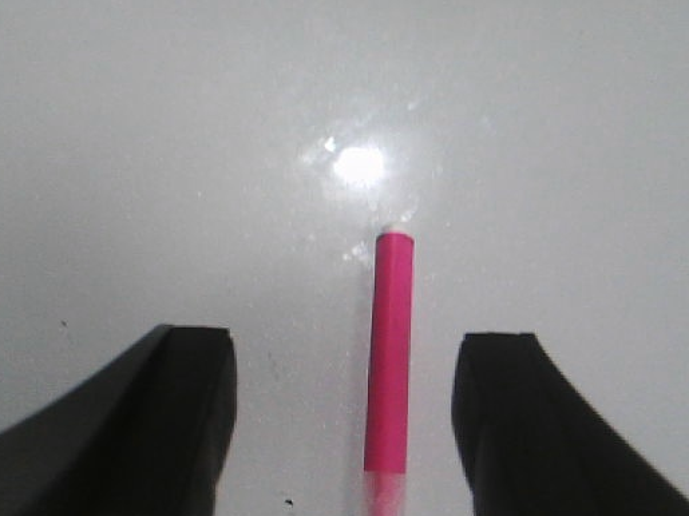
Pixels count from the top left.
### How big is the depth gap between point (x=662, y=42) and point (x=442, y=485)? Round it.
approximately 0.06 m

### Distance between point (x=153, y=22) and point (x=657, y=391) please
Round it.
approximately 0.29 m

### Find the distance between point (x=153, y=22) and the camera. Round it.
approximately 0.33 m

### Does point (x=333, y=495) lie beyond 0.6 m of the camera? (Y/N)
N

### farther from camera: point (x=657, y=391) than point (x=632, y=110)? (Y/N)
N

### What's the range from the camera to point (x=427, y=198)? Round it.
approximately 0.29 m

